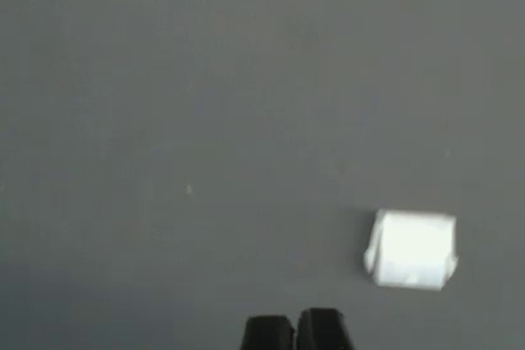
the terminal @ column 411, row 250 width: 2.9 cm
the terminal @ column 411, row 250 distance from viewpoint: 26.5 cm
